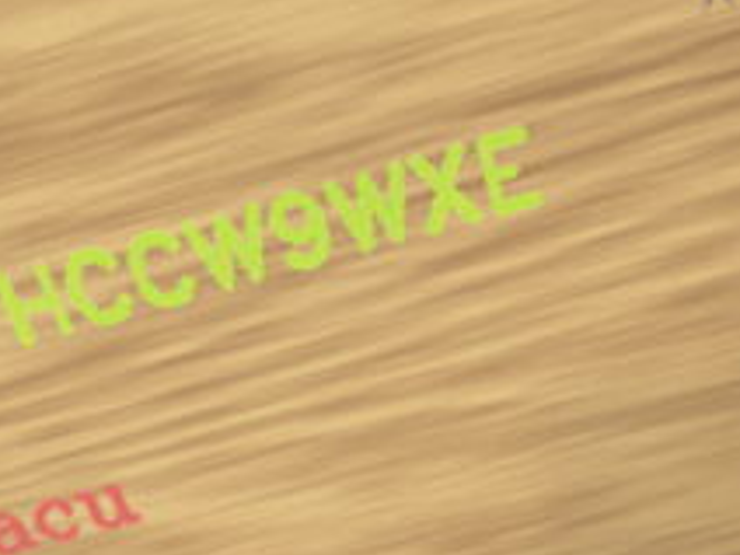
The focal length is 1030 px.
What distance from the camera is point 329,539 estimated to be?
141mm

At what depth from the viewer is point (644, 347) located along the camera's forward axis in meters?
0.131

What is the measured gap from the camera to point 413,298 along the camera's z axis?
13.2 cm

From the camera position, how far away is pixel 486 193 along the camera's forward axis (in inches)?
5.03

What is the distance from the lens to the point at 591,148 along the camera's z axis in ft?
0.412

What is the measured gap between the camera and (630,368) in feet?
0.432

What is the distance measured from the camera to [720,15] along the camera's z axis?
0.121 m
